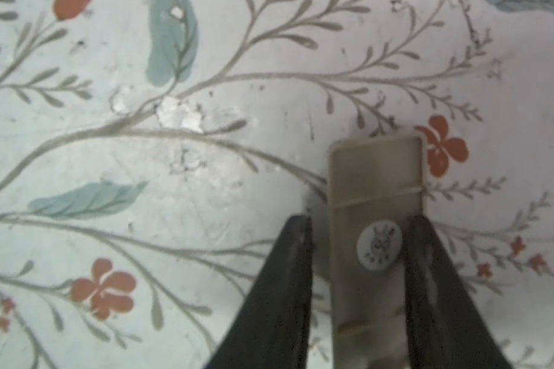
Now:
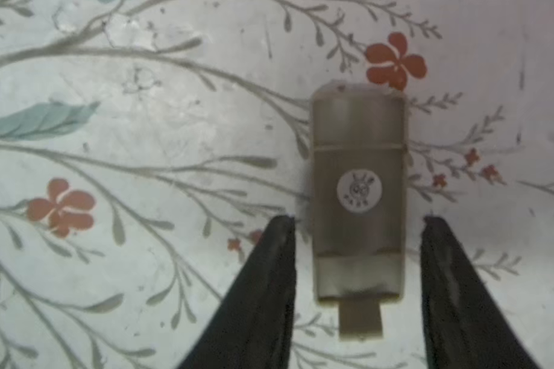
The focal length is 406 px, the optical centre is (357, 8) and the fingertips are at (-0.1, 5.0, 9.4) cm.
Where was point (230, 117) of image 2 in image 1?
[271, 199]
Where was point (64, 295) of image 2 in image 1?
out of view
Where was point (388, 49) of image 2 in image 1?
[429, 131]
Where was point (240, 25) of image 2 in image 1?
[284, 107]
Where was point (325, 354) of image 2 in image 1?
out of view
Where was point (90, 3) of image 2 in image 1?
[144, 86]
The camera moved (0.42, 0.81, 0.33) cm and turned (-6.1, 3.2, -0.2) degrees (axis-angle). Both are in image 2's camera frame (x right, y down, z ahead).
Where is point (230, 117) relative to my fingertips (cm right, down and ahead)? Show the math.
Match in image 1: (271, 199)
Lens distortion: small, but non-square pixels can throw off triangulation
Depth ≈ 9.8 cm
Right of the camera = (x − centre x) × depth ÷ focal length = (230 − 357) × 9.8 ÷ 406 = -3.1 cm
Down from the camera = (y − centre y) × depth ÷ focal length = (117 − 8) × 9.8 ÷ 406 = 2.6 cm
From the fingertips = (right, down, depth) − fingertips = (-3.1, 2.6, 9.8) − (-0.1, 5.0, 9.4) = (-3.0, -2.4, 0.4) cm
Between the fingers? no
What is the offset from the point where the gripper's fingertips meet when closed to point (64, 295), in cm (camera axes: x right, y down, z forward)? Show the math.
Match in image 1: out of view, so can't triangulate
Depth ≈ 10.4 cm
Right of the camera ≈ -7.6 cm
Down from the camera ≈ 6.9 cm
From the fingertips = (right, down, depth) − fingertips = (-7.6, 6.9, 10.4) − (-0.1, 5.0, 9.4) = (-7.5, 1.9, 1.0) cm
Between the fingers? no
